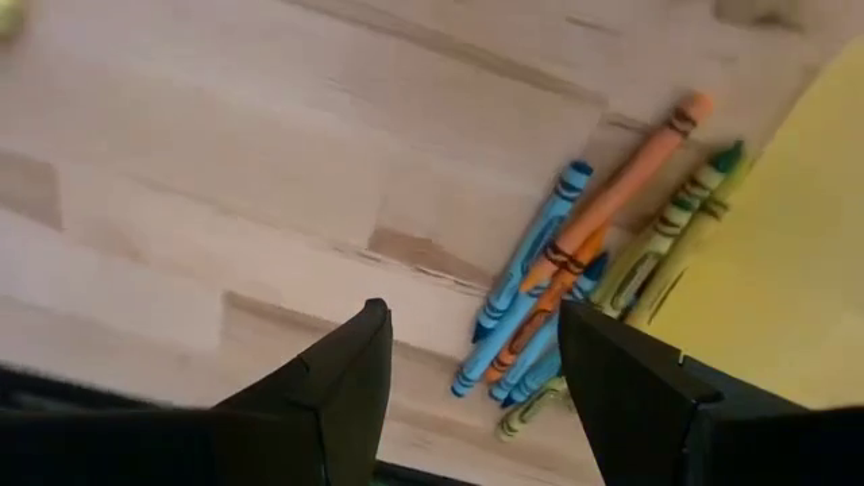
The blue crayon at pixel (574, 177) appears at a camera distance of 16 centimeters.
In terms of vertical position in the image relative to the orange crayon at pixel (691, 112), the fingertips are further down.
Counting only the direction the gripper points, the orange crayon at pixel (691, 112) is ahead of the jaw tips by 6 centimeters.
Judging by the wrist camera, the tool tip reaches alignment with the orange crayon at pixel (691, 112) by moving up.
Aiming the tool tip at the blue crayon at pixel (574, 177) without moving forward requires 4 centimeters right and 2 centimeters up.
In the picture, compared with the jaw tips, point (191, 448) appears lower.
